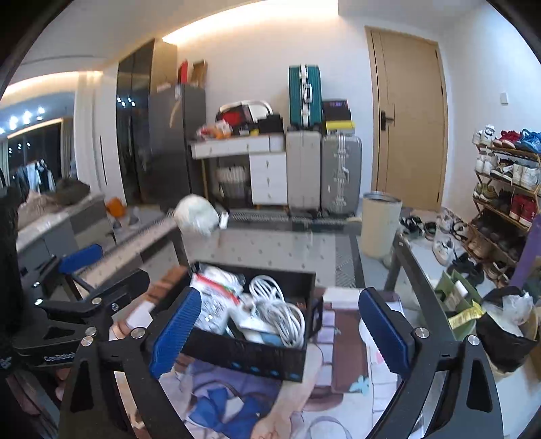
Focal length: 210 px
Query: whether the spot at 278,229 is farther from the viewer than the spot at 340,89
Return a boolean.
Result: False
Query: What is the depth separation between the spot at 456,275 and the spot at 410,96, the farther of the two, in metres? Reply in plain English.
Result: The spot at 410,96 sits 0.92 m further back.
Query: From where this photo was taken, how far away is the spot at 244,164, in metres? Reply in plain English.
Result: About 1.97 m from the camera.
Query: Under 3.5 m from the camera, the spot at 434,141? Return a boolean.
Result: True
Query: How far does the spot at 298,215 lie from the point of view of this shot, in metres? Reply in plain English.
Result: Its depth is about 1.84 m.
